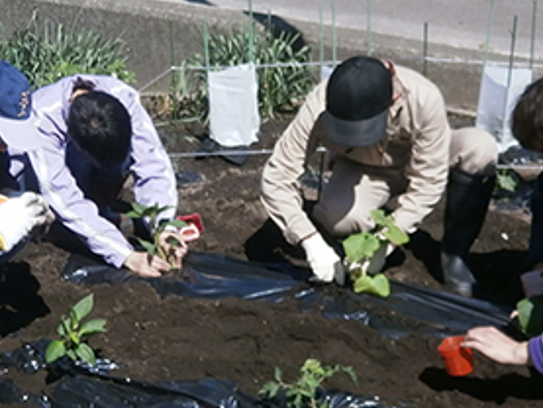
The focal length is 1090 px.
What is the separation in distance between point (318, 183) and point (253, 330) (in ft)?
4.42

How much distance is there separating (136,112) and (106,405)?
58.2 inches

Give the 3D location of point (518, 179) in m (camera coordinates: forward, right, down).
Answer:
(5.26, 1.19, -0.12)

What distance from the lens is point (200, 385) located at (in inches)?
142

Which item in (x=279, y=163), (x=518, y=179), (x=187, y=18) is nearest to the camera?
(x=279, y=163)

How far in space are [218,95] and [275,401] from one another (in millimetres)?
2481

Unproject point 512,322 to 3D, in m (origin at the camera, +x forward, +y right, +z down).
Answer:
(3.93, 0.87, 0.42)

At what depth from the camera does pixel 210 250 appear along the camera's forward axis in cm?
480

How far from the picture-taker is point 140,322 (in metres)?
4.08

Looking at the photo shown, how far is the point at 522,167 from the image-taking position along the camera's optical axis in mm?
5281

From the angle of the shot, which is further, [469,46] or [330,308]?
[469,46]

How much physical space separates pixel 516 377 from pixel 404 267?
983 mm

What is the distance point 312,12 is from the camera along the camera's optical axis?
8149mm

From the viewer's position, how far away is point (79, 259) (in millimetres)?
4620

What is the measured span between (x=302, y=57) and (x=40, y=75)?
59.4 inches

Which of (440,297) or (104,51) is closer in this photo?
(440,297)

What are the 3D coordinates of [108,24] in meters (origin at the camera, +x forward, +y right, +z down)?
(6.64, -0.99, -1.10)

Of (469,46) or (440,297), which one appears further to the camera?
(469,46)

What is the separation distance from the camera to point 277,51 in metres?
6.21

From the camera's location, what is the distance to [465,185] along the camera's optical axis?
442 cm

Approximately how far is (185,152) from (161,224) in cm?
129

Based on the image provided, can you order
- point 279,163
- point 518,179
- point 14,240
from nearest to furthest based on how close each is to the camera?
point 14,240 → point 279,163 → point 518,179

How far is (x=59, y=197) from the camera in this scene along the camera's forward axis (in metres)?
4.39
